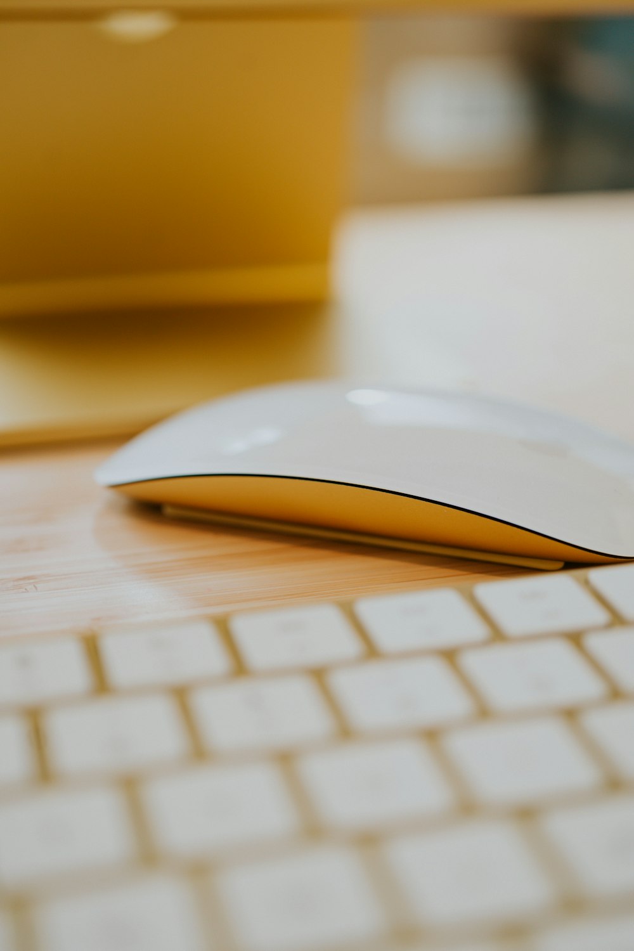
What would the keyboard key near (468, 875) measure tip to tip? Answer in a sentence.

Tip to tip, the keyboard key near (468, 875) measures about 0.016 meters.

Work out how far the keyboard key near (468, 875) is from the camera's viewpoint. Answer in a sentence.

From where the picture was taken, the keyboard key near (468, 875) is about 0.151 meters away.

